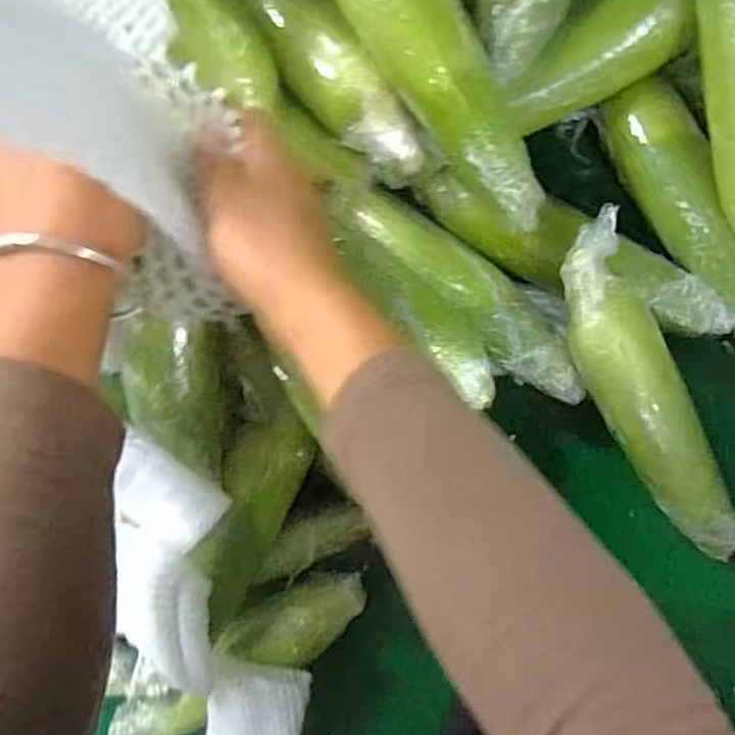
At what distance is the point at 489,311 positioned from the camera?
1.372 feet

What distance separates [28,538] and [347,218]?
269 millimetres

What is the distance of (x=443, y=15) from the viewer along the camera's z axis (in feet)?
1.19

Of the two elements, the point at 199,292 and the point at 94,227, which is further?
the point at 199,292

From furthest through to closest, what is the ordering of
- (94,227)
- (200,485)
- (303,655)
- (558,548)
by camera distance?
(303,655) > (200,485) > (94,227) > (558,548)

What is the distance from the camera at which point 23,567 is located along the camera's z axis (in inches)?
10.92

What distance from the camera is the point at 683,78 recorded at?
0.39 meters

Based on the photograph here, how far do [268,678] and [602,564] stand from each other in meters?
0.34

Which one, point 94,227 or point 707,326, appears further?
point 707,326

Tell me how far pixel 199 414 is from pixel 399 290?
0.14 m

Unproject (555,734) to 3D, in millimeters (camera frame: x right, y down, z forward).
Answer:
(57, 112, 178)

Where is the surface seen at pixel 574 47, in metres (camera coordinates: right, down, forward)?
(0.123, -0.180, 0.387)

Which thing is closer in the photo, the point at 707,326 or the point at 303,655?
the point at 707,326

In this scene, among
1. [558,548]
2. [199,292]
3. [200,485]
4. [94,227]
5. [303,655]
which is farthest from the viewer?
[303,655]

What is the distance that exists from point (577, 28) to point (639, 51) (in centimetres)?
3.9

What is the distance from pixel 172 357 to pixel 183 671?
0.17m

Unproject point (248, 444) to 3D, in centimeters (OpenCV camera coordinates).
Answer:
(-7.0, 5.3, 42.9)

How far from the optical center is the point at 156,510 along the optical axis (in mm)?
401

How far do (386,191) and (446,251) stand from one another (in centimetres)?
5.8

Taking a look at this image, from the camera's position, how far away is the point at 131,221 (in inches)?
13.09

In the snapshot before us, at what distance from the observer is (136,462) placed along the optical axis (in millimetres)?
395

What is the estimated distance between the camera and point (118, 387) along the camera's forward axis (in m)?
0.42

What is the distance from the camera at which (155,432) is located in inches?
16.23
